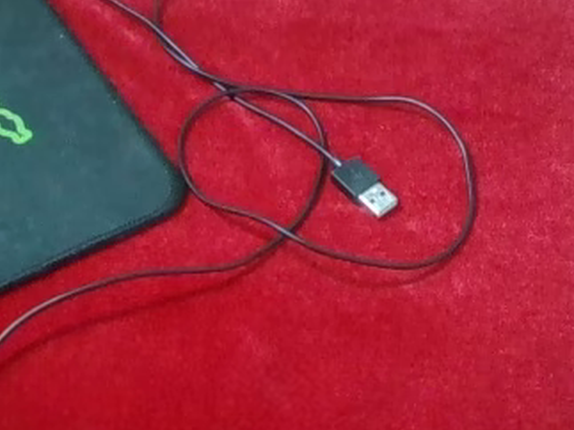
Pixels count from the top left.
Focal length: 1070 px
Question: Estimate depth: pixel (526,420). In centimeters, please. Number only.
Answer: 39.7

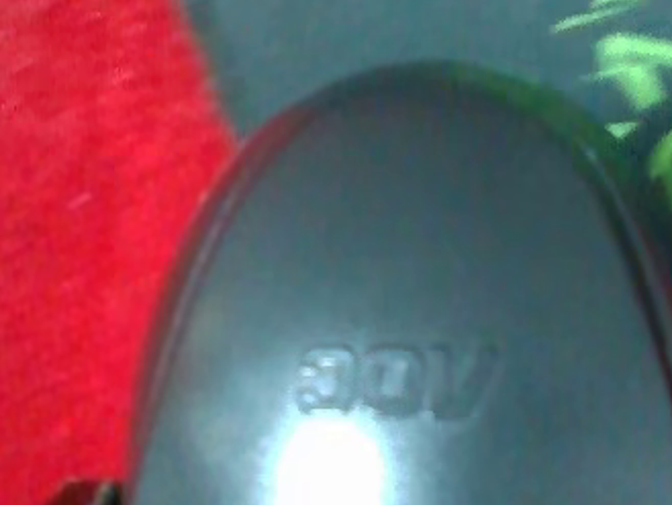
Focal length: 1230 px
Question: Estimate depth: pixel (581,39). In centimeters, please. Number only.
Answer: 16.4

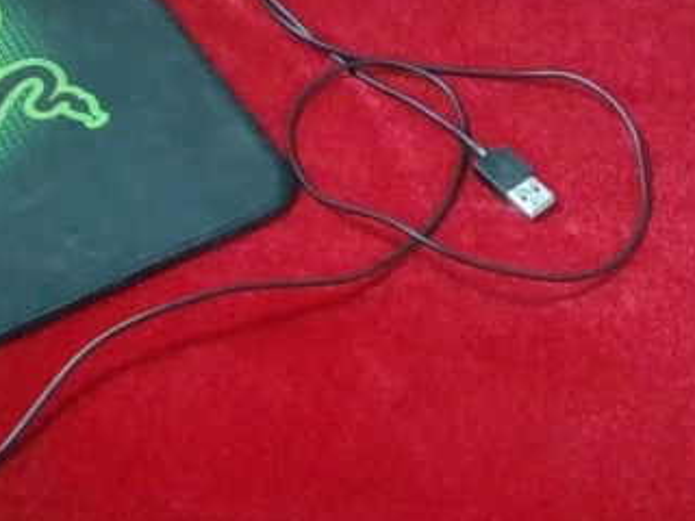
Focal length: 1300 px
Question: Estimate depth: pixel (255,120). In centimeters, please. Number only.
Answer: 48.8

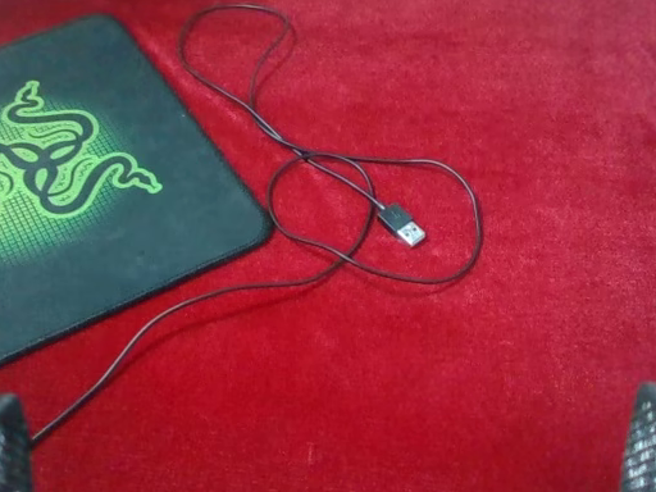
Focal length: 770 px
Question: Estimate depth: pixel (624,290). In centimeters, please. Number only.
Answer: 43.5

